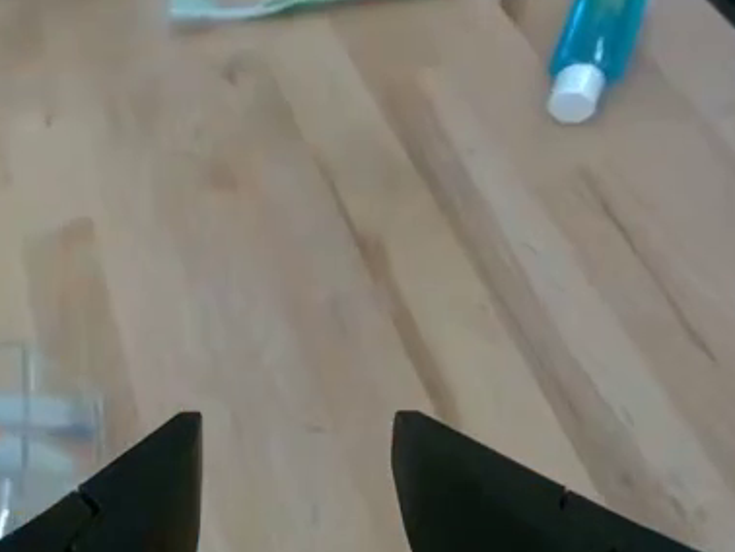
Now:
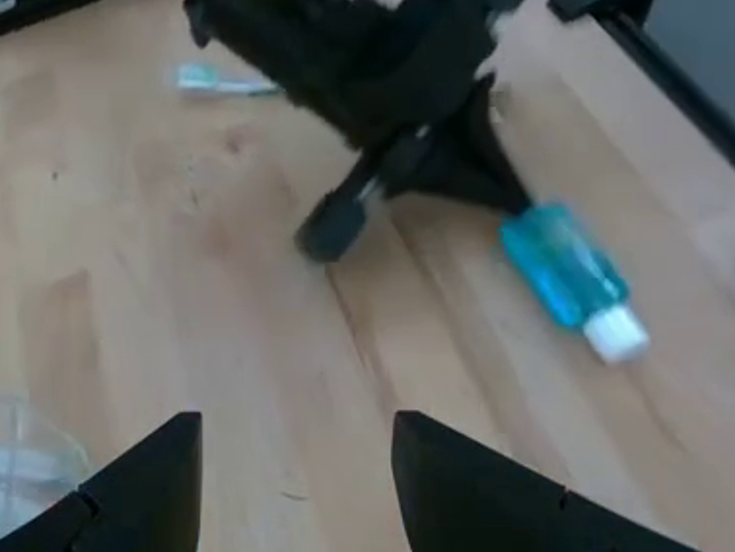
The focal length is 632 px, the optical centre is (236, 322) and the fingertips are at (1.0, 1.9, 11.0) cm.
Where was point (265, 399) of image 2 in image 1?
[278, 330]
